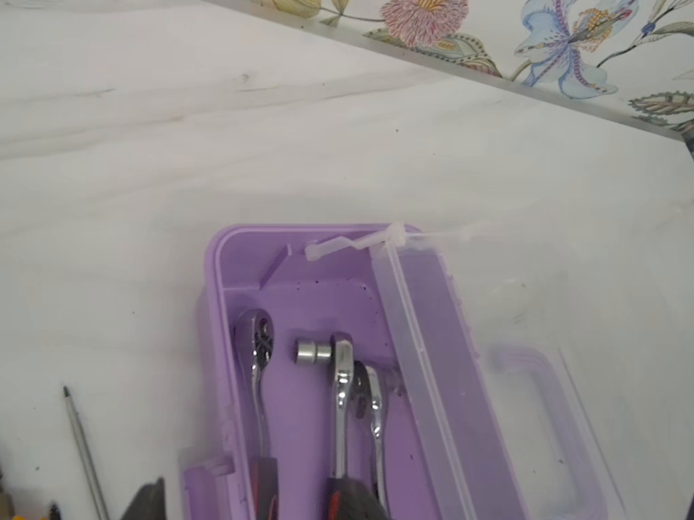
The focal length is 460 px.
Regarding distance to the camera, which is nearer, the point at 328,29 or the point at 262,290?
the point at 262,290

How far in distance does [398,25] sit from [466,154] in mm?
160

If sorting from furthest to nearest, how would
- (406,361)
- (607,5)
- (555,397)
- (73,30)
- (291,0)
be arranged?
(607,5), (291,0), (555,397), (73,30), (406,361)

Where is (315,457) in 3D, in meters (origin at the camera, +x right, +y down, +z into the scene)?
(-0.022, 0.115, 0.294)

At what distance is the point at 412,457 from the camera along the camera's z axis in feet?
1.066

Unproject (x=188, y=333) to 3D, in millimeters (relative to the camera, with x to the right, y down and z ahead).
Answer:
(-104, 44, 287)

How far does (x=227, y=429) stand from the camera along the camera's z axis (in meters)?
0.209

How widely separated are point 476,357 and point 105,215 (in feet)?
0.825

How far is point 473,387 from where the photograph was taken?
0.954ft

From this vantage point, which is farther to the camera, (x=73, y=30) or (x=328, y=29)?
(x=328, y=29)

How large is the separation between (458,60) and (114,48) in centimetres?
40.1

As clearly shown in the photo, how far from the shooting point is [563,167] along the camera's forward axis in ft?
1.824

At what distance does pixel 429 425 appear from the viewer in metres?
0.241

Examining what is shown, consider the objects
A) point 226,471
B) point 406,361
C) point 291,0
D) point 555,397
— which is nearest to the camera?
point 226,471

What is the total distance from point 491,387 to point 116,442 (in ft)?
0.902

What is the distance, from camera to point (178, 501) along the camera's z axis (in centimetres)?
24.8

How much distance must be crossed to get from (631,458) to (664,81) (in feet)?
1.502

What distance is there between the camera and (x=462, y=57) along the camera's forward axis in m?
0.579

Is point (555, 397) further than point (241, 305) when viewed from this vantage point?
Yes

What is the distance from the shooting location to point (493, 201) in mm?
479

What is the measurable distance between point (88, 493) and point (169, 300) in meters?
0.113

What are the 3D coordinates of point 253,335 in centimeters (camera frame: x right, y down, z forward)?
(-6.1, 4.4, 28.6)

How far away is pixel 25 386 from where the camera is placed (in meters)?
0.230
